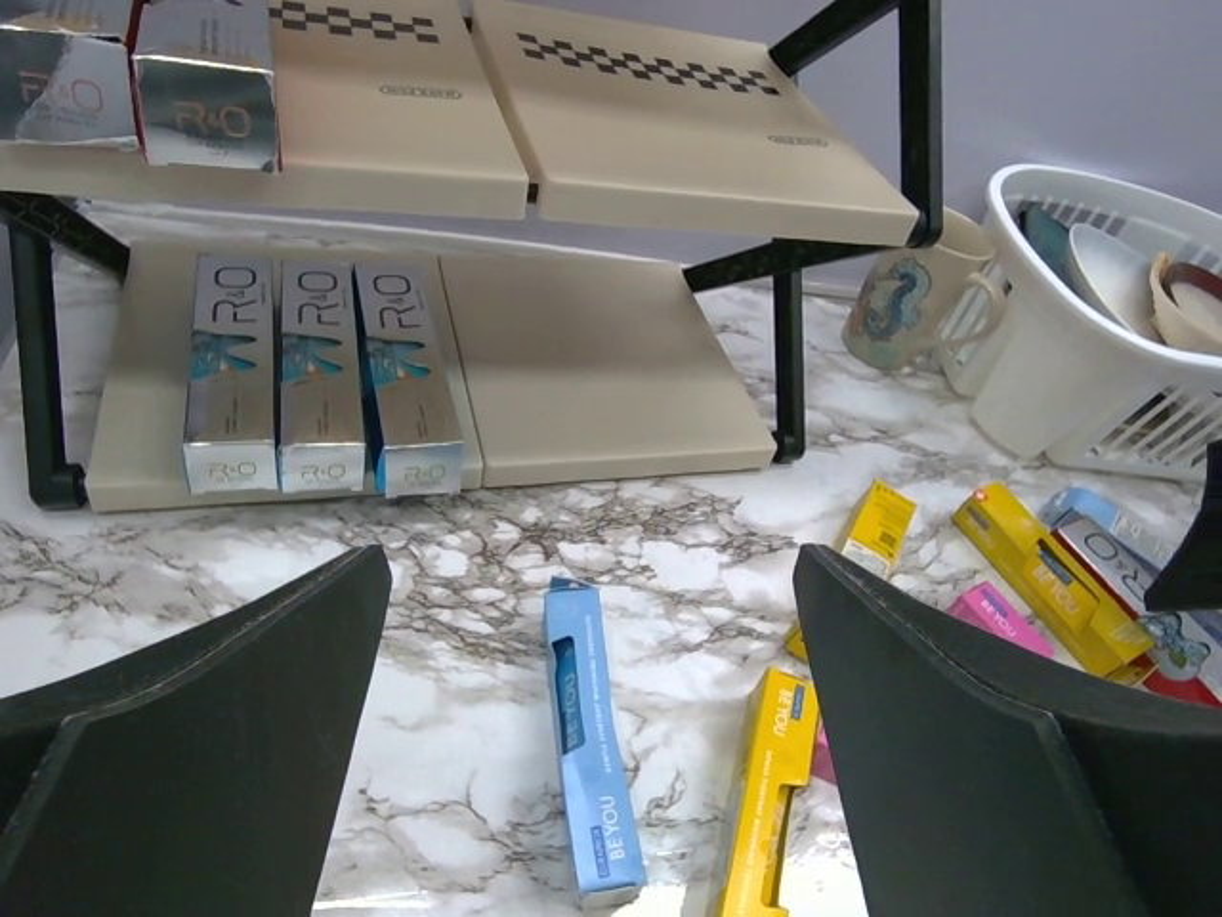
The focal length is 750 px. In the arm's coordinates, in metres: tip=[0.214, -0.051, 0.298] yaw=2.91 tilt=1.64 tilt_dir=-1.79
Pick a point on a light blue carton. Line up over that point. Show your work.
Light blue carton: pixel (600, 820)
Going straight down, the gripper lands at: (461, 915)
Offset right in the picture ≈ 0.059 m
Offset up in the picture ≈ 0.034 m
Picture right, in the arm's axes = (cos(yaw), sin(yaw)) = (cos(2.91), sin(2.91)) = (-0.973, 0.230)
Picture up, in the arm's axes = (-sin(yaw), cos(yaw)) = (-0.230, -0.973)
Move = offset right × picture right + offset up × picture up = 0.059 × (-0.973, 0.230) + 0.034 × (-0.230, -0.973) = (-0.065, -0.020) m
New position = tip + move = (0.214, -0.051) + (-0.065, -0.020) = (0.149, -0.071) m
Length of the move = √((-0.065)² + (-0.020)²) = 0.068 m
Already lined up (within 0.02 m)? 0.068 ≥ 0.02, so no
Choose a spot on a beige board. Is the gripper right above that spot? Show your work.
Beige board: pixel (646, 125)
Going straight down, the gripper lands at: (461, 915)
Offset right in the picture ≈ 0.037 m
Offset up in the picture ≈ 0.356 m
Picture right, in the arm's axes = (cos(yaw), sin(yaw)) = (cos(2.91), sin(2.91)) = (-0.973, 0.230)
Picture up, in the arm's axes = (-sin(yaw), cos(yaw)) = (-0.230, -0.973)
Move = offset right × picture right + offset up × picture up = 0.037 × (-0.973, 0.230) + 0.356 × (-0.230, -0.973) = (-0.118, -0.338) m
New position = tip + move = (0.214, -0.051) + (-0.118, -0.338) = (0.096, -0.389) m
Length of the move = √((-0.118)² + (-0.338)²) = 0.358 m
Lined up (within 0.02 m)? 0.358 ≥ 0.02, so no
